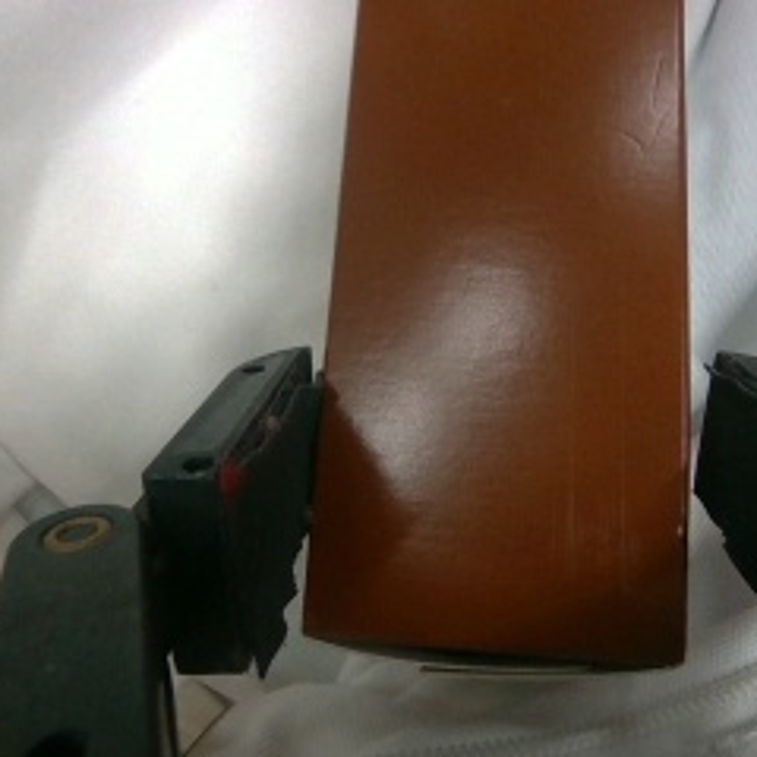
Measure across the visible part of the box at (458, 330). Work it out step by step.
Physical size ≈ 4.3 cm
Edge pixels: (328, 328), (688, 335)
Apparent size = √((688 − 328)² + (335 − 328)²) = 360 px
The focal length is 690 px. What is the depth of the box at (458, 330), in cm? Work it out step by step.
Depth = focal length × physical size ÷ apparent size = 690 × 4.3 ÷ 360 = 8.2 cm
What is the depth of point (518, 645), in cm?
7.6
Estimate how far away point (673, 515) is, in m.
0.076
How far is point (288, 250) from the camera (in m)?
0.163
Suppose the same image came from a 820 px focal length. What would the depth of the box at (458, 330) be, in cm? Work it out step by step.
Depth = focal length × physical size ÷ apparent size = 820 × 4.3 ÷ 360 = 9.8 cm
